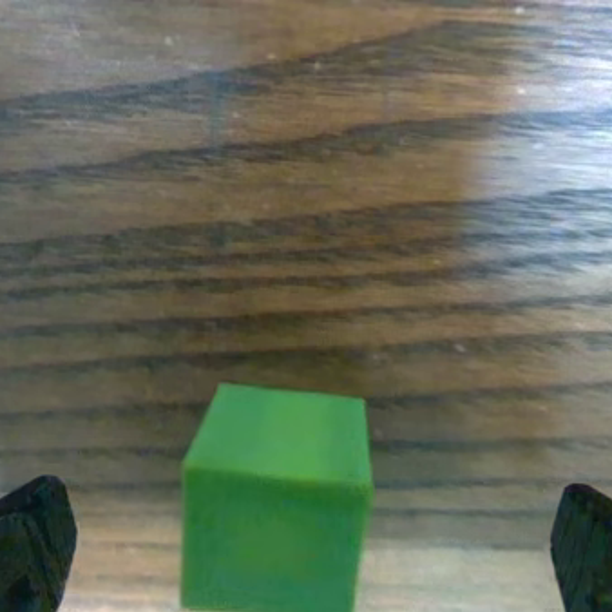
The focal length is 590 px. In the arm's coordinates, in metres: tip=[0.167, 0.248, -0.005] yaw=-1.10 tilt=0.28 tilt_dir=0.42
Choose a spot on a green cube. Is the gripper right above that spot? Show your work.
Green cube: at (274, 502)
Going straight down, the gripper lands at: (314, 507)
Error right in the picture ≈ -0.005 m
Error up in the picture ≈ 0.010 m
Picture right, in the arm's axes = (cos(yaw), sin(yaw)) = (cos(-1.10), sin(-1.10)) = (0.454, -0.891)
Picture up, in the arm's axes = (-sin(yaw), cos(yaw)) = (0.891, 0.454)
Move = error right * picture right + error up * picture up = -0.005 * (0.454, -0.891) + 0.010 * (0.891, 0.454) = (0.007, 0.009) m
New position = tip + move = (0.167, 0.248) + (0.007, 0.009) = (0.174, 0.257) m
Distance to move = sqrt(0.007^2 + 0.009^2) = 0.011 m
Lined up (within 0.02 m)? 0.011 < 0.02, so yes
